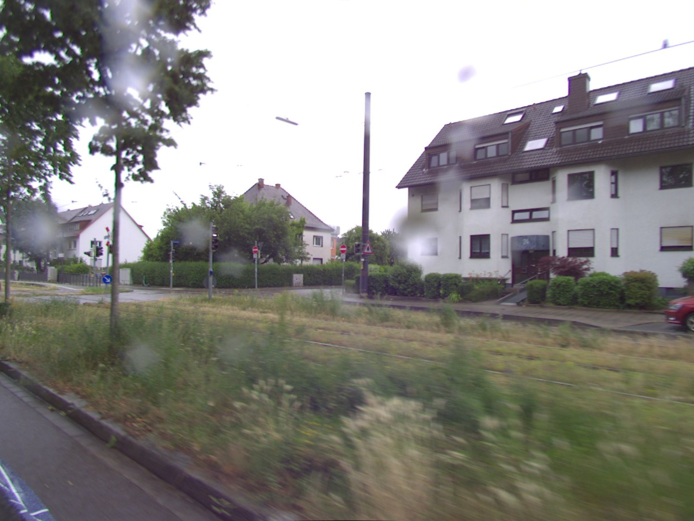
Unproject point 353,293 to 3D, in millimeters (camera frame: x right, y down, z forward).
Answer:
(375, 1902, 25777)

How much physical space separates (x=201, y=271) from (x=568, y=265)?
87.6 feet

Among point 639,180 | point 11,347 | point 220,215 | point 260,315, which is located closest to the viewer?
point 11,347

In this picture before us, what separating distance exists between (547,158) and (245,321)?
1788 cm

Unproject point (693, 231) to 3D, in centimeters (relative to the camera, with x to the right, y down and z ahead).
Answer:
(1523, -124, 1898)

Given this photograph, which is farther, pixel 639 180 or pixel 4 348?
pixel 639 180

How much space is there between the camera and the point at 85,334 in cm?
778

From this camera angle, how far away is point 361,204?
24.0 meters

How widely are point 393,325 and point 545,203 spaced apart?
15018 millimetres

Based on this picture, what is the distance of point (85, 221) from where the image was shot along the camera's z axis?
68173 millimetres

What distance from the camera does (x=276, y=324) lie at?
38.7 ft

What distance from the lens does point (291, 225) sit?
45.6 m

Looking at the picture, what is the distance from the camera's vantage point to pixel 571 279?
17.7 meters

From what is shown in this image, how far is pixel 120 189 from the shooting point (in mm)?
6238

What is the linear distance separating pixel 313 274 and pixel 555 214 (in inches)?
861

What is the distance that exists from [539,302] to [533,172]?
1134 centimetres

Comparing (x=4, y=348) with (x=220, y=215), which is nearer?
(x=4, y=348)

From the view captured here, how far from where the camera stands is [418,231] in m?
28.1

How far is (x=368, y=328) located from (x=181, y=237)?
103 ft

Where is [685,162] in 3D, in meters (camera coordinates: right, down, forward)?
(15.09, -4.25, 19.29)

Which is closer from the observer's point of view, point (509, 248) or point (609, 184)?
point (609, 184)

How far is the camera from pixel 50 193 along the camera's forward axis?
39.8 feet

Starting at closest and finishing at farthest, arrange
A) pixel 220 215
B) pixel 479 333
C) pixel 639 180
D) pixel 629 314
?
pixel 479 333, pixel 629 314, pixel 639 180, pixel 220 215
